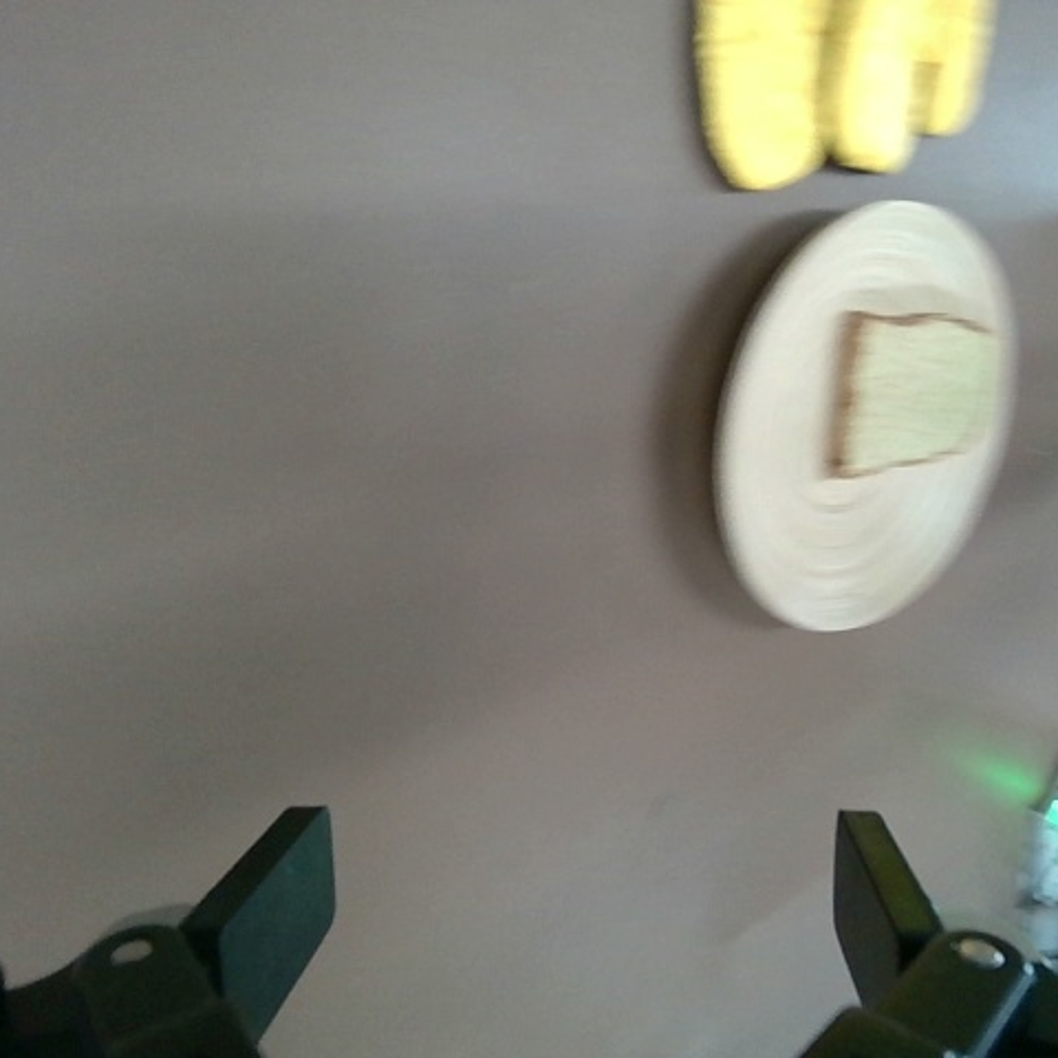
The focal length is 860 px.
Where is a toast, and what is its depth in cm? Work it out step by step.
Pixel: (913, 391)
Edges: (913, 463), (917, 316)
Size in the image = √((917 − 913)² + (463 − 316)²) = 147 px
Physical size ≈ 10.8 cm
Distance from the camera = focal length × physical size ÷ size in the image = 860 × 10.8 ÷ 147 = 63.2 cm
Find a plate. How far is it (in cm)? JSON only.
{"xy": [851, 552], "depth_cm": 64.7}
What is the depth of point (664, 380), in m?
0.528
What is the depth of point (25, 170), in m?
0.317
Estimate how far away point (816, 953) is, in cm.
81.2
